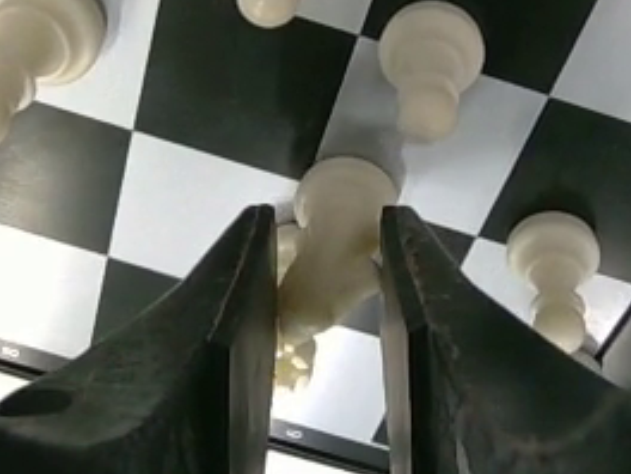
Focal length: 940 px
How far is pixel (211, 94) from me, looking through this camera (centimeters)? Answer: 15.5 cm from the camera.
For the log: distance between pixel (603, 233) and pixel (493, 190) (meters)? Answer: 0.021 m or so.
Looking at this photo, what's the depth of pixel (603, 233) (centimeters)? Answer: It's about 16.3 cm away.
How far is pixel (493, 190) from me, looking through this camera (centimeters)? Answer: Close to 16.0 cm.
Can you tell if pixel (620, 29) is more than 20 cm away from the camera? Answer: no
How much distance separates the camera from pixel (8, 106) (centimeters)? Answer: 12.9 cm, roughly.
